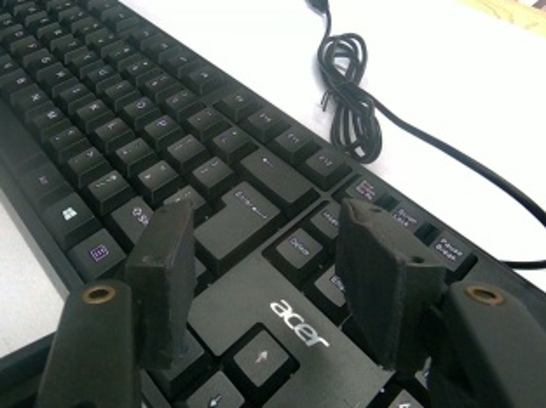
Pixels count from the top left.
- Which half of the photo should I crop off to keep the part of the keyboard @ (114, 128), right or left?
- Right
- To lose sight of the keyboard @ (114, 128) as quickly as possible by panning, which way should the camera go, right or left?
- Right
